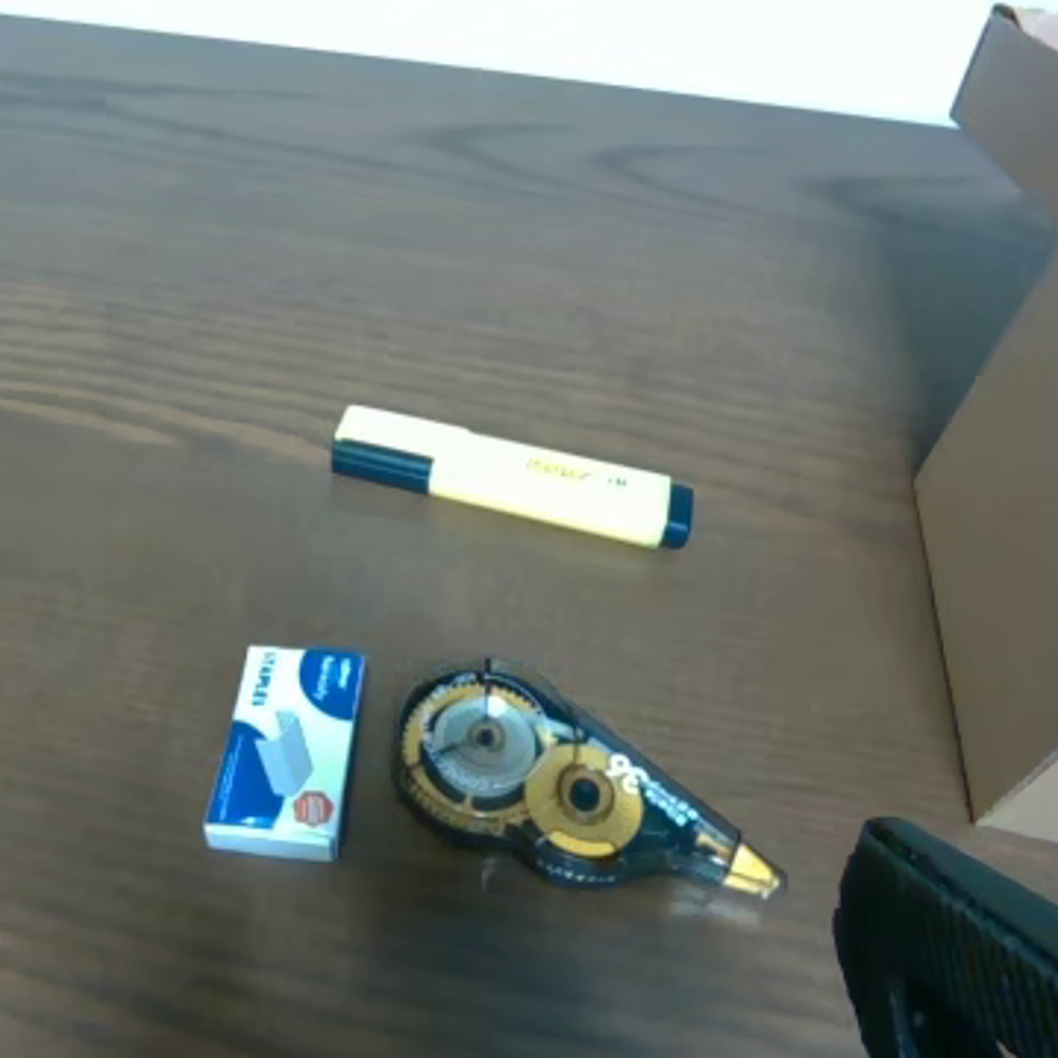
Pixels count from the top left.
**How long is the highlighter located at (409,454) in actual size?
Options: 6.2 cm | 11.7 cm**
11.7 cm

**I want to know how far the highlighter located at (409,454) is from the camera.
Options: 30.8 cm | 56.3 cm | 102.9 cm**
30.8 cm

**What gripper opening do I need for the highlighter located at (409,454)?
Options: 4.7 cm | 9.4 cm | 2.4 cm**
2.4 cm

